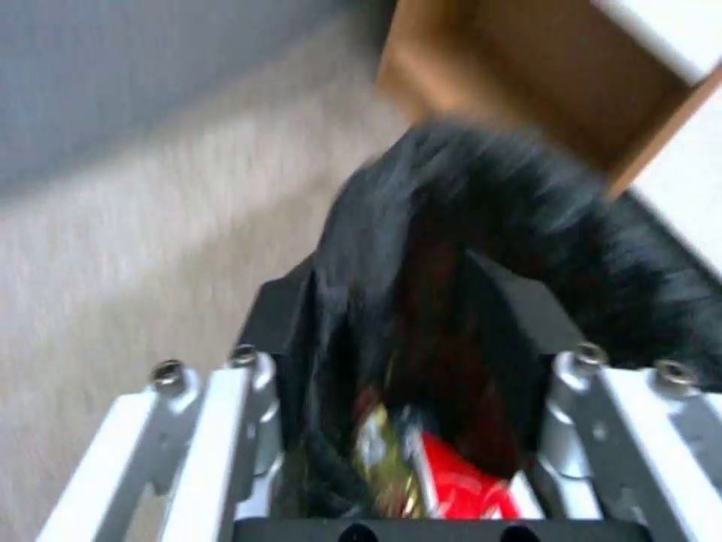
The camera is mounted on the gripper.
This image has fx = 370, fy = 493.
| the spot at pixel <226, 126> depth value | 51.6 cm |
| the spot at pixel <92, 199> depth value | 40.4 cm |
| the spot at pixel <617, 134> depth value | 68.6 cm |
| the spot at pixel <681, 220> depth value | 71.8 cm |
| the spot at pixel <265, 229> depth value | 46.6 cm |
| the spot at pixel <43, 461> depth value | 29.6 cm |
